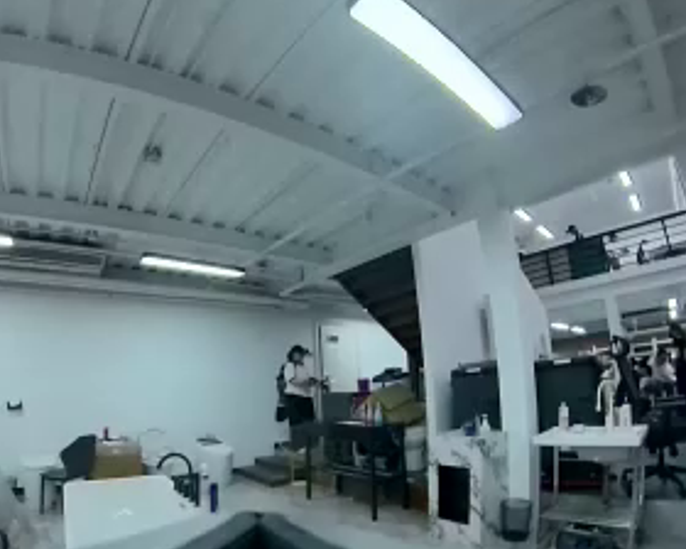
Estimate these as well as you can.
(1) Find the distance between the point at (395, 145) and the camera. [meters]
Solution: Approx. 2.74 m.
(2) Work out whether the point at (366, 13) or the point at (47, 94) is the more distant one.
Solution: The point at (47, 94).
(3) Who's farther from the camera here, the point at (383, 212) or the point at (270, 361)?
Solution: The point at (270, 361).
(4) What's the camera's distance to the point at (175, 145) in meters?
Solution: Approx. 2.35 m.
